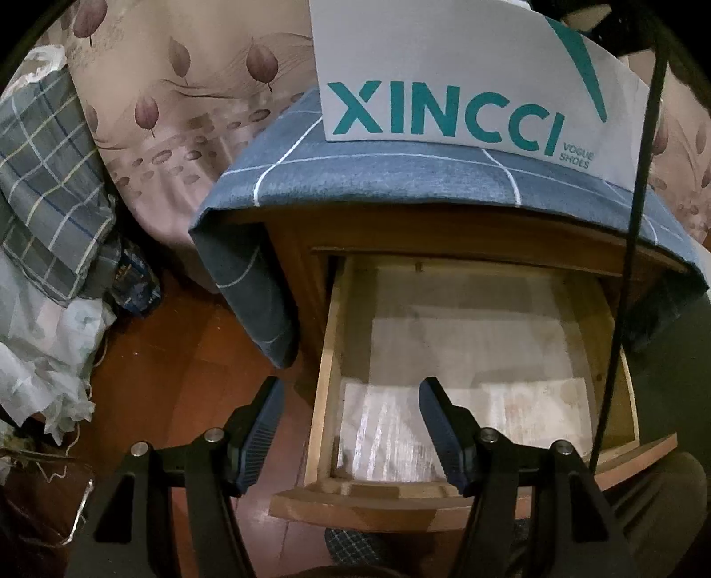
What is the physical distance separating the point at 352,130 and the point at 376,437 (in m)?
0.273

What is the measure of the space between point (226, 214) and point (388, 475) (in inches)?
10.68

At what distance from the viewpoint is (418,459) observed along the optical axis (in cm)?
24.3

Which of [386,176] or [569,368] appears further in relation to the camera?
[569,368]

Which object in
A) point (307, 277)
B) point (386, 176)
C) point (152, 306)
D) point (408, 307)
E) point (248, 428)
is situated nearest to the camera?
point (248, 428)

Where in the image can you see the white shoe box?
[444, 66]

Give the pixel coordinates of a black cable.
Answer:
(630, 248)

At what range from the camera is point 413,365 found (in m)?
0.297

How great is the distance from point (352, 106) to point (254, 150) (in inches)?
2.97

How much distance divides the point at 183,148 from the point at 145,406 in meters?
0.638

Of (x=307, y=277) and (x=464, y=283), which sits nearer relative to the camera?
(x=307, y=277)

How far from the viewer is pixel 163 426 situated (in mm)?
511

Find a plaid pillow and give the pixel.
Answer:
[48, 177]

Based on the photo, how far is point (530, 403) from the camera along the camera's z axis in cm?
25.6

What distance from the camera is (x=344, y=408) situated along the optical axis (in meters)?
0.277

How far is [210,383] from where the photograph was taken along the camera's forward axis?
57.6 centimetres

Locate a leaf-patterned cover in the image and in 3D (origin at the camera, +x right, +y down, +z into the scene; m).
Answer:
[177,111], at (-0.337, -0.377, 0.347)

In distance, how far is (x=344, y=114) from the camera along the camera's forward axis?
0.143 metres

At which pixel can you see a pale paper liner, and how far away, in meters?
[467, 355], 0.297 meters

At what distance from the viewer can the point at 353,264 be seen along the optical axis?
36.4 centimetres

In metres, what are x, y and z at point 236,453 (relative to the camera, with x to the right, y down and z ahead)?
(-0.034, 0.045, 0.068)

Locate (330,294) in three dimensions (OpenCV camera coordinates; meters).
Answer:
(-0.022, -0.012, 0.303)
